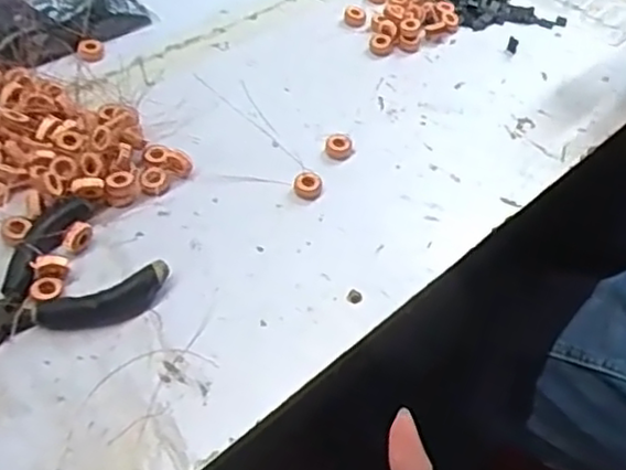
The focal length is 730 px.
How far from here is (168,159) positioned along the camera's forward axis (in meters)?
0.50

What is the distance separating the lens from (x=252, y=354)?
408mm

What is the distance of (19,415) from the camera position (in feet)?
1.25

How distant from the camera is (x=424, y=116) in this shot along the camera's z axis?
559 mm

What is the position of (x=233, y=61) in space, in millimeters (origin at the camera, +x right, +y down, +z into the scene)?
(-63, -138, 584)

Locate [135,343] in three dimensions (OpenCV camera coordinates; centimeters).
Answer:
(-9.7, 6.0, 41.0)

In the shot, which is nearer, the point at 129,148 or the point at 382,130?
the point at 129,148

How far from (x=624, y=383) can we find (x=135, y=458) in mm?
430

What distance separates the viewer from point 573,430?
64.6 cm

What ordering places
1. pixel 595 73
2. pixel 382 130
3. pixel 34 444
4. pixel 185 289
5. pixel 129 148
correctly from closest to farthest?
pixel 34 444 < pixel 185 289 < pixel 129 148 < pixel 382 130 < pixel 595 73

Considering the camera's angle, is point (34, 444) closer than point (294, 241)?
Yes

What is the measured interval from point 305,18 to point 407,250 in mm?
275

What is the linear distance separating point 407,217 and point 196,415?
19.1cm

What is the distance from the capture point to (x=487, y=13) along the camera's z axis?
0.65m

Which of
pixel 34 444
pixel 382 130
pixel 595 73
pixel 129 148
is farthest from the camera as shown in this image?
pixel 595 73

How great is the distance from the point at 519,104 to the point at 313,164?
0.19 m

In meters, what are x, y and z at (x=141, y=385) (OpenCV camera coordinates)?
(-0.090, 0.079, 0.393)

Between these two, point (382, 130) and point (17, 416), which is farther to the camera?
point (382, 130)

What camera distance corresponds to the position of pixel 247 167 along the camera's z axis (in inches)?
20.07

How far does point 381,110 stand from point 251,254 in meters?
0.17

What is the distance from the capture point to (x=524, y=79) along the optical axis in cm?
59.6

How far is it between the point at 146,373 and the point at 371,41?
34.7 cm

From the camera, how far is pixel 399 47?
0.61 m
